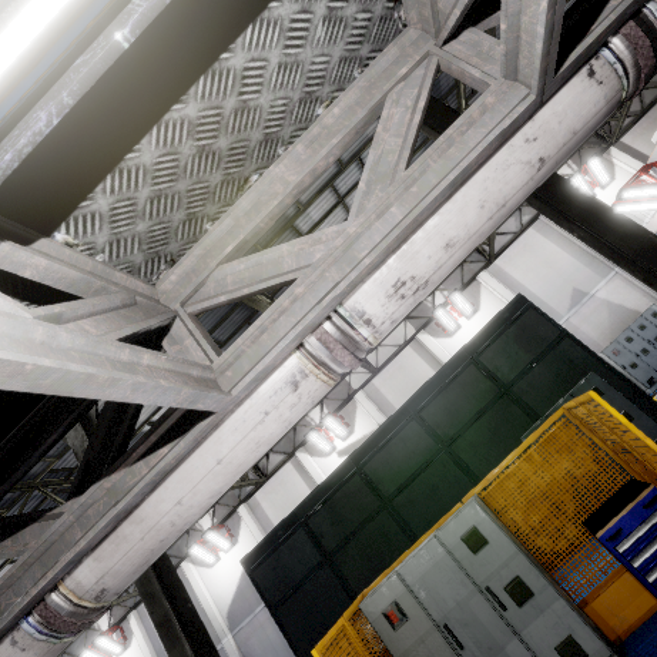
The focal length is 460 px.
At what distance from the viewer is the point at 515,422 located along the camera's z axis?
11001 millimetres

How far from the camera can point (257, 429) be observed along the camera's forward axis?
2306 mm

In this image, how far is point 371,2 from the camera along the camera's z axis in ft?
6.61

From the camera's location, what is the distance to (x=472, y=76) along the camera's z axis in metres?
2.10

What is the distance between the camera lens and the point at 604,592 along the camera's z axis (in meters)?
6.10

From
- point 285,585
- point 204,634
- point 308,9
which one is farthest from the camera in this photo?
point 285,585

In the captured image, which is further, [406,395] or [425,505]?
[406,395]

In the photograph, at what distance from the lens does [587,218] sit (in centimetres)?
605

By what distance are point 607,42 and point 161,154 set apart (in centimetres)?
212

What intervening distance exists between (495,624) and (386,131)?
5964mm

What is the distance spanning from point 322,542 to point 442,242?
11.2 metres

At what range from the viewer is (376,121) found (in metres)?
10.6

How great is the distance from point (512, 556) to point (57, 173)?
6.28m

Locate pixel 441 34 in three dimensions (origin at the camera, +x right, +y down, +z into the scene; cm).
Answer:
(54, -141, 211)

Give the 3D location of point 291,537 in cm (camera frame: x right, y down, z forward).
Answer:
(-98, 532, 1211)

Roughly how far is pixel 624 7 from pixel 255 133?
5.59ft

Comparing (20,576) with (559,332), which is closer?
(20,576)

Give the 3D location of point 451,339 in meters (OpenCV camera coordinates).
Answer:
(5.64, 0.45, 21.48)

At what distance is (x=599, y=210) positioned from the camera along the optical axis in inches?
237

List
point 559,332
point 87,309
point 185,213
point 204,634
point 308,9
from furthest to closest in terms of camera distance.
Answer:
point 559,332
point 204,634
point 185,213
point 308,9
point 87,309

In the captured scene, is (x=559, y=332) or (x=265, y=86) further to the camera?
(x=559, y=332)

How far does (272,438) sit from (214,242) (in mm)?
1074

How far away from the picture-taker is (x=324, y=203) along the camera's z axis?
11.5 metres
